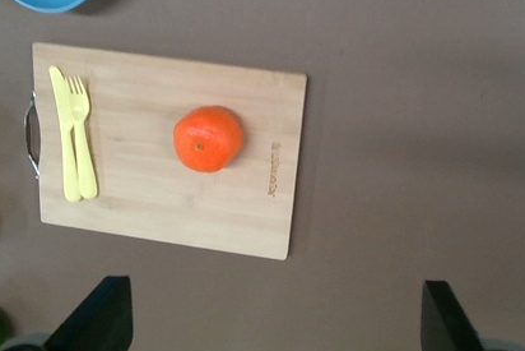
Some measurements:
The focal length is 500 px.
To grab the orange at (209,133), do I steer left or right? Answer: Left.
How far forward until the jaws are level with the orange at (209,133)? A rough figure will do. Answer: 37 centimetres.
